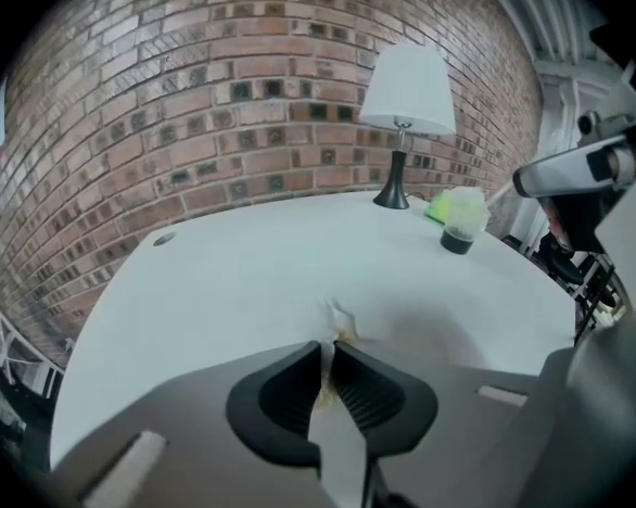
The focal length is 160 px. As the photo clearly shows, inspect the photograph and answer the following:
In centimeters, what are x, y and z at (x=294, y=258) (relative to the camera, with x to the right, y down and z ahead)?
(-3.1, 0.6, 21.7)

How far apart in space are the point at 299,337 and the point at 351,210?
0.30m

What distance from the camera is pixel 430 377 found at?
0.291 feet

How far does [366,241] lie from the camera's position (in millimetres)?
246

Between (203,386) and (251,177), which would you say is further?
(251,177)

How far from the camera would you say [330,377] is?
93 mm

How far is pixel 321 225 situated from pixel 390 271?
0.15m

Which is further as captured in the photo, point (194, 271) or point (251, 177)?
point (251, 177)

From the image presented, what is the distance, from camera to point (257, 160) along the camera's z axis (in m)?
0.37

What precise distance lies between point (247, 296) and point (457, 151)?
3.166 ft

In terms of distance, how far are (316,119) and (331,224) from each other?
29.9cm

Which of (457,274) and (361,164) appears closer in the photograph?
(457,274)

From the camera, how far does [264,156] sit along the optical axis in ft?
1.22

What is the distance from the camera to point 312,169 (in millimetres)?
429

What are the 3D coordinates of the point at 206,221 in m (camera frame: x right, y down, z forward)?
(-0.263, -0.077, 0.347)

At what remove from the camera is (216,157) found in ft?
1.09

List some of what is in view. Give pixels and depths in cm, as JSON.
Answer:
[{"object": "tissue", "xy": [336, 317], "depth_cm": 14.3}]

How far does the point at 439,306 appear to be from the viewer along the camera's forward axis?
0.14 meters
